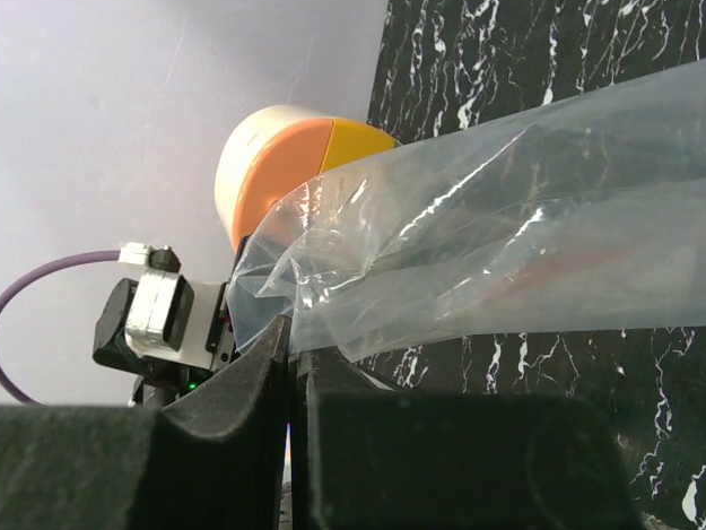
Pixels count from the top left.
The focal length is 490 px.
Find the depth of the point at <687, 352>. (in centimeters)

36.6 cm.

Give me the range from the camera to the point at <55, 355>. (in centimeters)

69.9 cm.

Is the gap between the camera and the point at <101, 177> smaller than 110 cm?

Yes.

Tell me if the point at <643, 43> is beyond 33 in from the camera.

No.

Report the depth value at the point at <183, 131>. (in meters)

0.746 m.

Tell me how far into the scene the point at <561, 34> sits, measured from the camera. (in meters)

0.512 m.

